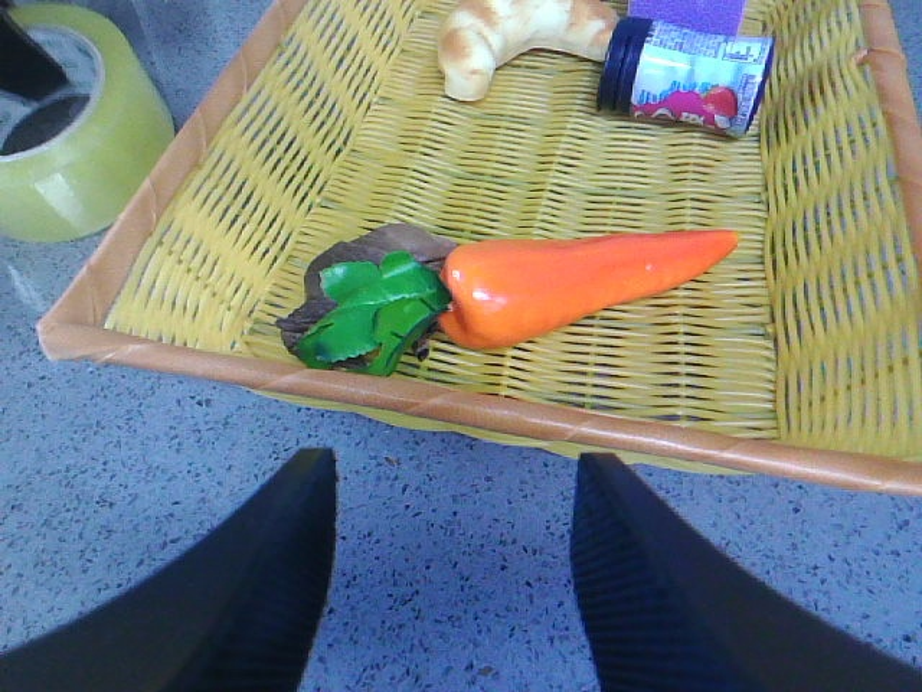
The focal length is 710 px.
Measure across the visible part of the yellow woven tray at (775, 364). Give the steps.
Real size ~ 28.3 cm
Edge pixels: (101, 246), (911, 246)
Size in the image = 911 - 101 = 810 px
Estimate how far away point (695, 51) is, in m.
0.35
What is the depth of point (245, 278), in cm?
30.2
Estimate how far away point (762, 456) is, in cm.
19.6
